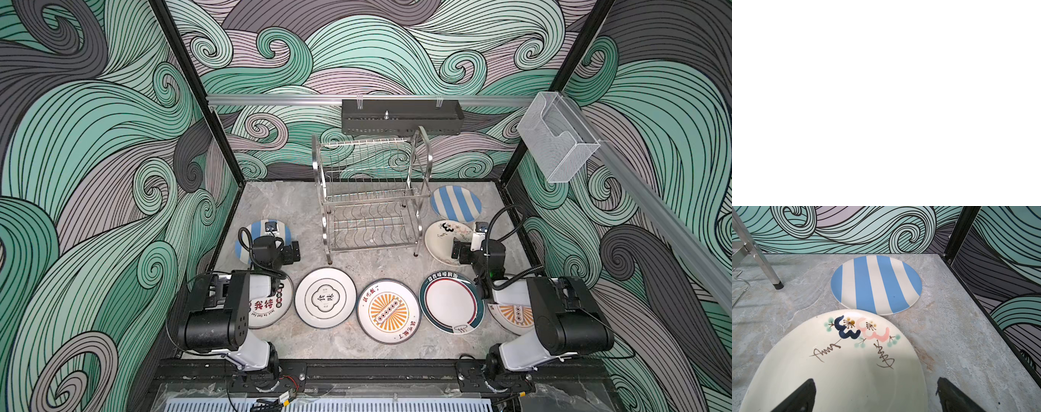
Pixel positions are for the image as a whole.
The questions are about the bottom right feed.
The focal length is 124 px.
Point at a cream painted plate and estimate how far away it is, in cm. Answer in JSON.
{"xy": [837, 367], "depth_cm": 17.3}
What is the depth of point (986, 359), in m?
0.188
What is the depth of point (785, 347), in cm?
16.9
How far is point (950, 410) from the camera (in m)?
0.066
